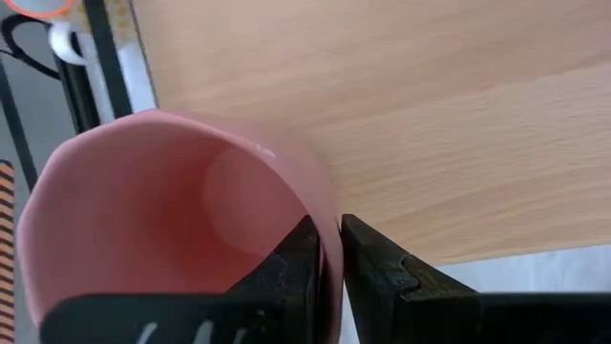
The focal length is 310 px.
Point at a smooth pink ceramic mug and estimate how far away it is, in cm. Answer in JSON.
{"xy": [173, 195], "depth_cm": 13.8}
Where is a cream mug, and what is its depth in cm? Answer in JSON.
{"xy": [73, 18], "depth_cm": 23.9}
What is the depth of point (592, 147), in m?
0.141
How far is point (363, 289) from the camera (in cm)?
8.2
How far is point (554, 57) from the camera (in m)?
0.138
